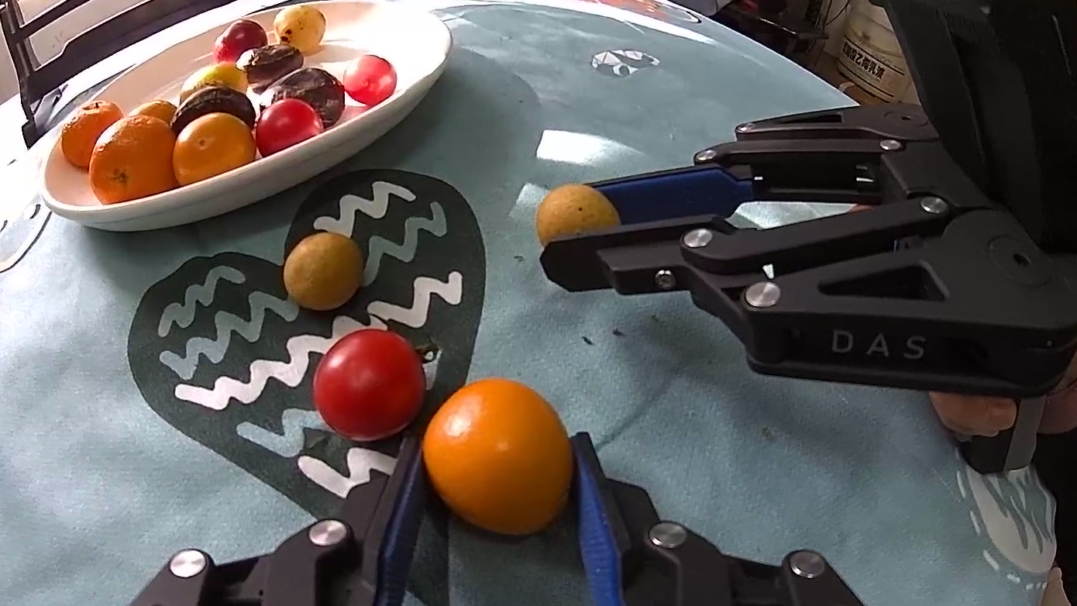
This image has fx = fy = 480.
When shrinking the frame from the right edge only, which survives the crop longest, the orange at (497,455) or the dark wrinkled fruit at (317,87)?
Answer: the dark wrinkled fruit
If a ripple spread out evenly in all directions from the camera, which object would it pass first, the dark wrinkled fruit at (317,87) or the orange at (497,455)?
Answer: the orange
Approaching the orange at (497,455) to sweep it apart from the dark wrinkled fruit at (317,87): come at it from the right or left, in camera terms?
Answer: left
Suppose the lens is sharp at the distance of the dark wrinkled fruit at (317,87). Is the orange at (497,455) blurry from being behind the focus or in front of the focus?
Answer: in front of the focus
